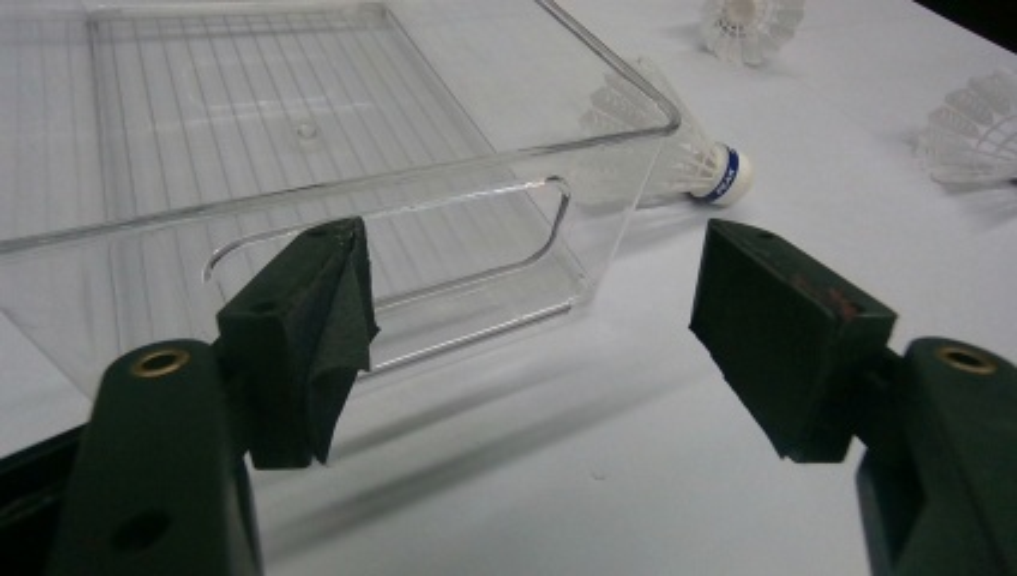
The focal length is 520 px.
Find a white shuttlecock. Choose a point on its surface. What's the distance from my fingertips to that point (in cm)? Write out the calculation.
Where the fingertips would meet: at (532, 266), depth: about 10.8 cm
White shuttlecock: at (747, 27), depth: about 36.6 cm
Ahead = object depth - fingertip depth = 36.6 - 10.8 = 25.8 cm
Right of the fingertips: about 16.3 cm
Down from the fingertips: about -18.0 cm
Distance = sqrt(ahead^2 + right^2 + down^2) = sqrt(25.8^2 + 16.3^2 + (-18.0)^2) = 35.4 cm
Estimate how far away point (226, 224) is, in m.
0.10
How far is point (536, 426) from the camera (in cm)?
15.9
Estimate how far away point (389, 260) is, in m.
0.19
